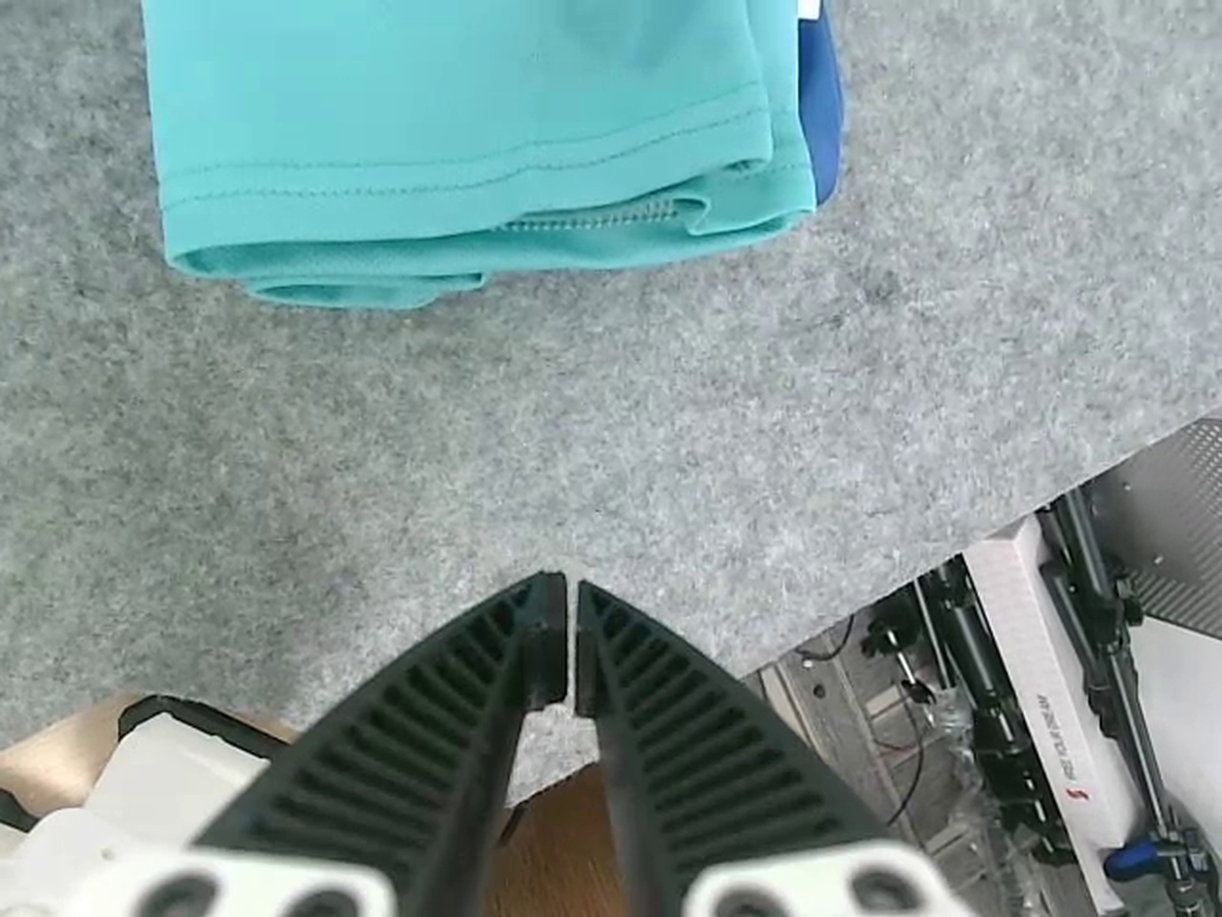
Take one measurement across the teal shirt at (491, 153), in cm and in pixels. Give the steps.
Real size ≈ 14.6 cm
Edge pixels: (157, 153), (806, 153)
Size in pixels = 806 − 157 = 649 px
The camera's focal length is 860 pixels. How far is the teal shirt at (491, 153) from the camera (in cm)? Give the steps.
Depth = focal length × real size ÷ size in pixels = 860 × 14.6 ÷ 649 = 19.3 cm
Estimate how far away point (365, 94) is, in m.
0.19
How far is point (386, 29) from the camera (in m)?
0.19
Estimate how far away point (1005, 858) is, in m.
1.35
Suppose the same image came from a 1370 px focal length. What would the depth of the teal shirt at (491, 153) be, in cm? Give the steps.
Depth = focal length × real size ÷ size in pixels = 1370 × 14.6 ÷ 649 = 30.8 cm
